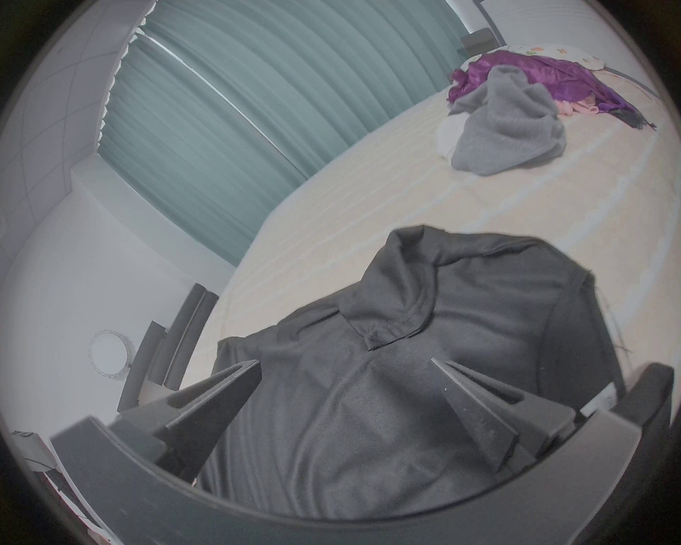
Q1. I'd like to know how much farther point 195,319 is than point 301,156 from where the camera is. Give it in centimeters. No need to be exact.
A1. 43

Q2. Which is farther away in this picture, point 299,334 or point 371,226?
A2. point 371,226

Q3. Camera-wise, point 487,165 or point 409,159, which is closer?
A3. point 487,165

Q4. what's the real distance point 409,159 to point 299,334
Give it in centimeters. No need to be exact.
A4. 41

